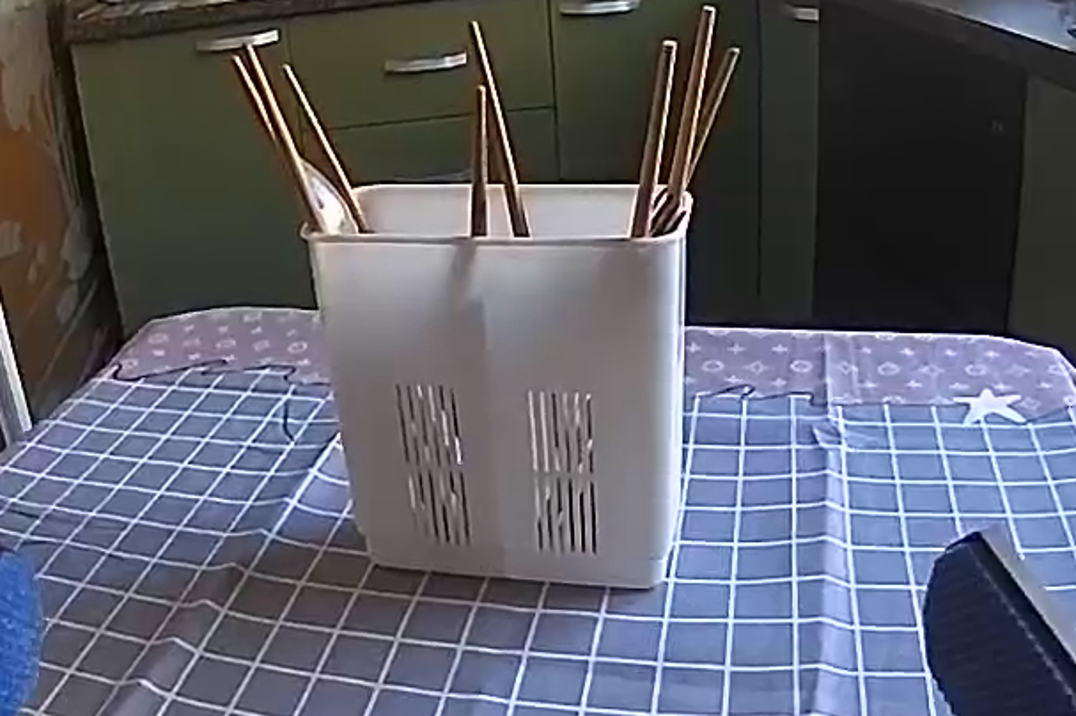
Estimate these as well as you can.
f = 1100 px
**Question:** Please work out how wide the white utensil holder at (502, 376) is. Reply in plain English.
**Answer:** roughly 138 millimeters

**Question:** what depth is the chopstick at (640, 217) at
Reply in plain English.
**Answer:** 398 millimeters or so.

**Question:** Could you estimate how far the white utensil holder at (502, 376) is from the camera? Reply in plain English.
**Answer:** Roughly 411 millimeters from the viewpoint.

